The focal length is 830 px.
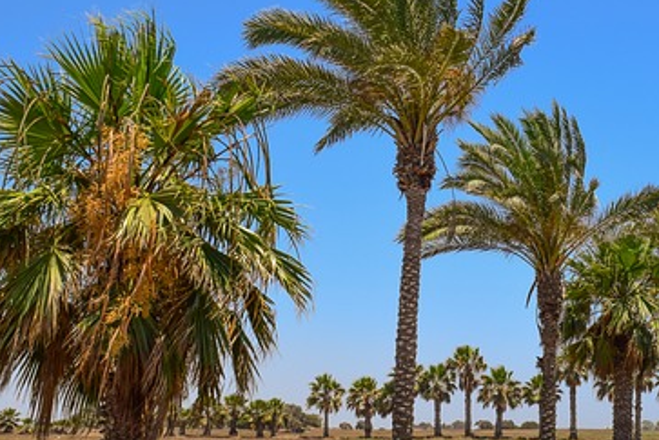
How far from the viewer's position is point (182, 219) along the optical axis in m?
13.5

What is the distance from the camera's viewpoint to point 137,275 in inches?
510

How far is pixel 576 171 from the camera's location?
30.2 metres

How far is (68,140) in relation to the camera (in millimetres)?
14338

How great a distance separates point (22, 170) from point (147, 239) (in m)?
3.00

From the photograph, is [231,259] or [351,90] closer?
[231,259]

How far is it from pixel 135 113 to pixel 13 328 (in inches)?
149

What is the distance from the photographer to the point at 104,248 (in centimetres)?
1326

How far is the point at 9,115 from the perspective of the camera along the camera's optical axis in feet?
46.8

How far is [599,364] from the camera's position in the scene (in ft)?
119

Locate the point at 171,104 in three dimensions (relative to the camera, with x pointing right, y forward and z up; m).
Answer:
(-2.64, 14.41, 1.94)

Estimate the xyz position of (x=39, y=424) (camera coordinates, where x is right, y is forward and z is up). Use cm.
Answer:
(-453, 1338, -321)

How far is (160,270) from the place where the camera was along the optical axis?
1309 centimetres

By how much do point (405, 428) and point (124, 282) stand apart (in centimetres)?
1183

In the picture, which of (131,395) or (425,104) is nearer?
(131,395)

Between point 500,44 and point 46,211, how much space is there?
14.7 metres

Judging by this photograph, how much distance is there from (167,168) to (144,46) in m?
2.06

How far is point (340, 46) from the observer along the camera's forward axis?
2238cm

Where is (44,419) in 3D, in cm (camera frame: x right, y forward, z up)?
(-438, 1319, -308)

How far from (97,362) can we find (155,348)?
86 cm
